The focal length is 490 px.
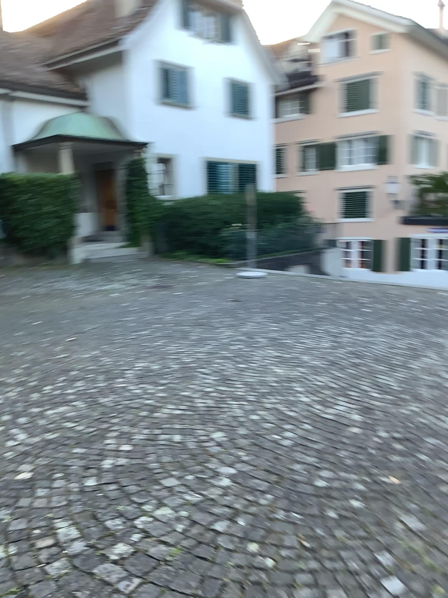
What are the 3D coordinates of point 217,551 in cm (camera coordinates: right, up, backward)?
(-2, -105, -201)

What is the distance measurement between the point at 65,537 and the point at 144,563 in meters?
0.39

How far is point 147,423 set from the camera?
3328mm

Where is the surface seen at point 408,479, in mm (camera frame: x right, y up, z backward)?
(993, -998, -2650)

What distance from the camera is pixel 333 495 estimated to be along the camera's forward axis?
248 cm

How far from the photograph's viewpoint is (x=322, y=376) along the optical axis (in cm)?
448

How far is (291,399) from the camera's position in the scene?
3.87m

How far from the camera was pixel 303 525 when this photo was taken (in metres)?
2.22

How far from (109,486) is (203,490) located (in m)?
0.47

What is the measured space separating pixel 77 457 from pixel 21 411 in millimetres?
893

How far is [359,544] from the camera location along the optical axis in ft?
6.84

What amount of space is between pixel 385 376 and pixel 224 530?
2.77 meters

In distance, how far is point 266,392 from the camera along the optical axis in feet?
13.2

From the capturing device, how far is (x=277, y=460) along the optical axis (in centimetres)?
285

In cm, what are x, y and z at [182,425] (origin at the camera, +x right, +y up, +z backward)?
(-27, -89, -331)

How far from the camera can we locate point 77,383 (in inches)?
162
